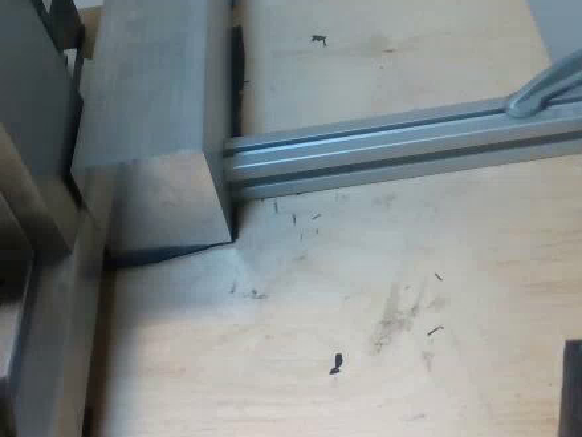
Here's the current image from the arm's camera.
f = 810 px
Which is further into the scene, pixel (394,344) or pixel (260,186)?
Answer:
Pixel (260,186)
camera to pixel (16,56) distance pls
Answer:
0.421 m
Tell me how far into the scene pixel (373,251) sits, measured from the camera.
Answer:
0.478 m
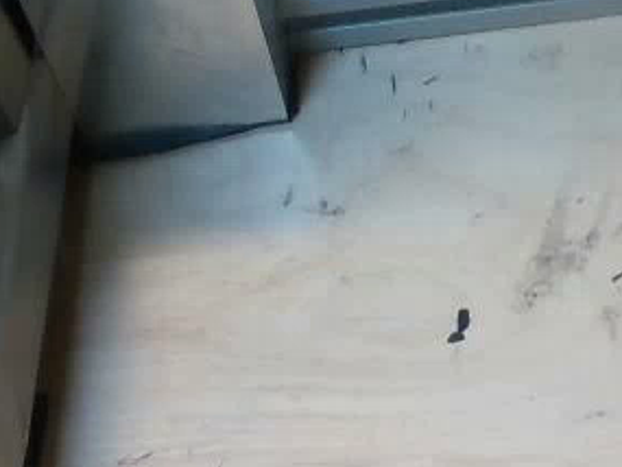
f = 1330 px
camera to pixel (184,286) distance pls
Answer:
0.454 m
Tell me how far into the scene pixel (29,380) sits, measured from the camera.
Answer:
0.411 m
